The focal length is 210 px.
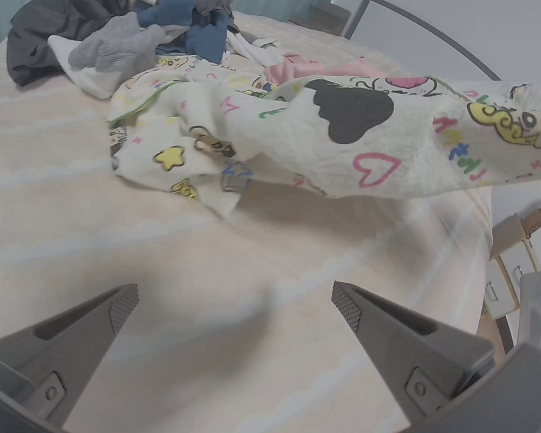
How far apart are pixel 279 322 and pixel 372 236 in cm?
15.0

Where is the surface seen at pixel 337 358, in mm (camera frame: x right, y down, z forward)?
(55, 112, 150)

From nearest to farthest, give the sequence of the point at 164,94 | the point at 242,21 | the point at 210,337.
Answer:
the point at 210,337 → the point at 164,94 → the point at 242,21

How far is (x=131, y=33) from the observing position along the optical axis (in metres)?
0.168

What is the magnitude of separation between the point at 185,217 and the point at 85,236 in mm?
79

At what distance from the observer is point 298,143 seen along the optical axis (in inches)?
4.22

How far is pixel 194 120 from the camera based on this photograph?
0.134 meters

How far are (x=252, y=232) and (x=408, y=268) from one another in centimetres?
19.8

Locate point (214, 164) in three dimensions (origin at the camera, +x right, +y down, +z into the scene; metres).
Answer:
(-0.041, -0.039, 0.148)

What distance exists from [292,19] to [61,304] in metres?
2.014

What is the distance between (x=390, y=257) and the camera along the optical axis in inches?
9.08

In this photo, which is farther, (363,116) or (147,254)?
(147,254)

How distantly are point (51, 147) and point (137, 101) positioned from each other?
0.102 meters

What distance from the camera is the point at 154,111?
0.161 meters

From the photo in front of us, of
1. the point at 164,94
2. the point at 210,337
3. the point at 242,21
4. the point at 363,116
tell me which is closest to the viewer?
the point at 363,116

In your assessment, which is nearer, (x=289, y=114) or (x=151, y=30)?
(x=289, y=114)

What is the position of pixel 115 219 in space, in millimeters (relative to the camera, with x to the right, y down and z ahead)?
(-116, 6, 132)

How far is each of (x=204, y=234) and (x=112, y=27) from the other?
316 millimetres

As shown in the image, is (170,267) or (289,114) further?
(170,267)

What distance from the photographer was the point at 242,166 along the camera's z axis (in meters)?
0.147

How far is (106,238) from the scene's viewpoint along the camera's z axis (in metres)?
0.123

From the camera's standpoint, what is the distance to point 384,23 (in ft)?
3.375

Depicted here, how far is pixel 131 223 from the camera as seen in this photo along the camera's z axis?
0.136 meters
